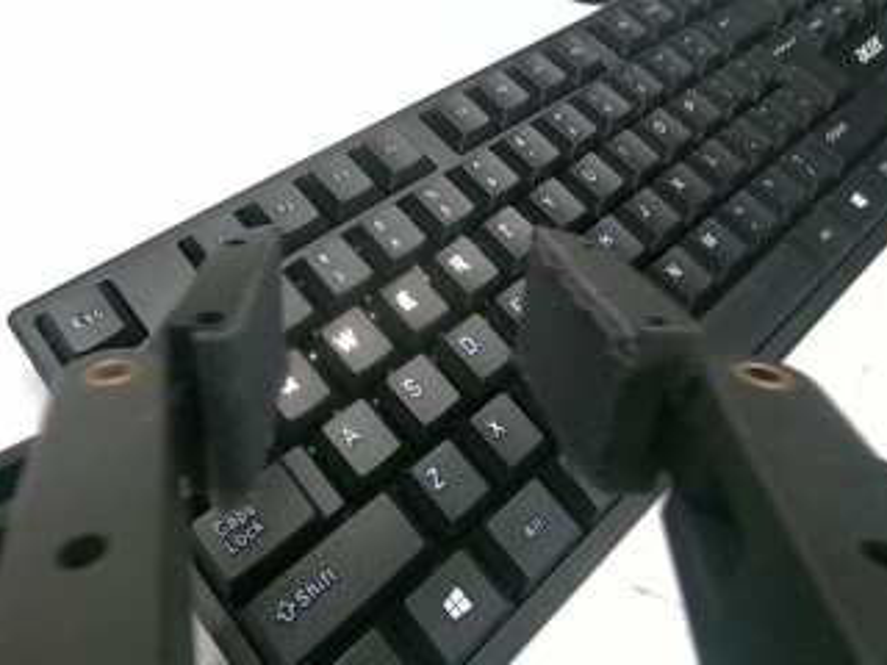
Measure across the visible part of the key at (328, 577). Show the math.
Real size ≈ 1.5 cm
Opposite edges: (309, 555), (361, 616)
Apparent size = sqrt((361 - 309)^2 + (616 - 555)^2) = 80 px
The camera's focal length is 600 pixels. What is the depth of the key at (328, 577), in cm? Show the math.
Distance = focal length * real size / apparent size = 600 * 1.5 / 80 = 11.2 cm
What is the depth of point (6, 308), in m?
0.156
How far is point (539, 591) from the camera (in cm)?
12.8
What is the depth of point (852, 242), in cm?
18.6
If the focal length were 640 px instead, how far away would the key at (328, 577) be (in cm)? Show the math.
Distance = focal length * real size / apparent size = 640 * 1.5 / 80 = 12.0 cm
